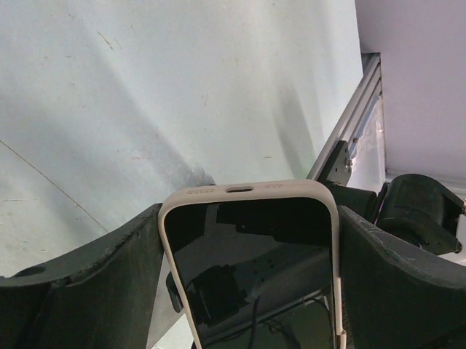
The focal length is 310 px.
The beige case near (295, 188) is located 3.9 cm from the end effector's fingertips.
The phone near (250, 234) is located 2.5 cm from the end effector's fingertips.
